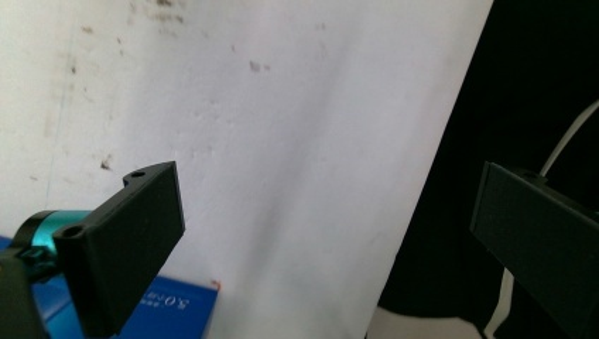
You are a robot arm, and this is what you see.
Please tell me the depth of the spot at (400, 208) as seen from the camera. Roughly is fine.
26 cm

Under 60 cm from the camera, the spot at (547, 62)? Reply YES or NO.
YES

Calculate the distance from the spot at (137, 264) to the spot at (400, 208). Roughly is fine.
23 cm

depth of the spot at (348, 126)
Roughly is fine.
25 cm

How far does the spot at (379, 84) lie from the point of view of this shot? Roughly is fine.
24 cm

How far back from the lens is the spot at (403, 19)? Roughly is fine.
24 cm

